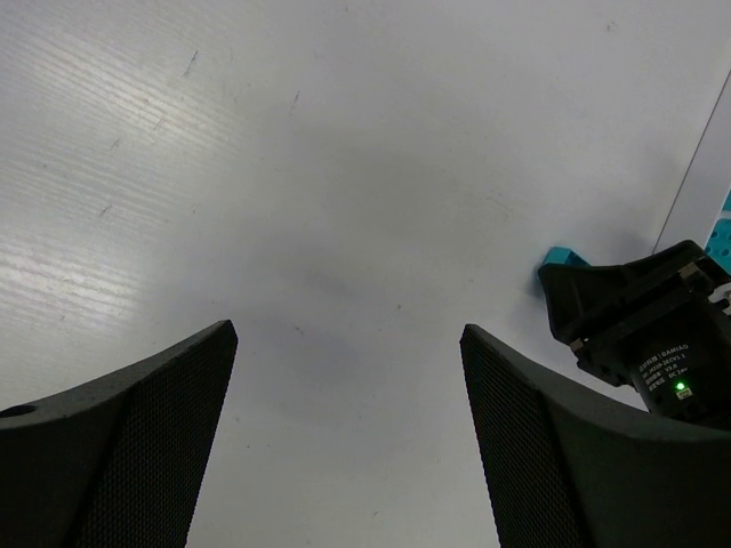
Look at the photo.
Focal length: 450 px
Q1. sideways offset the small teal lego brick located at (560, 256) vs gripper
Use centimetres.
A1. right 16.2

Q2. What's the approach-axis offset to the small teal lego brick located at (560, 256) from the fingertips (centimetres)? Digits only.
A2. 16.2

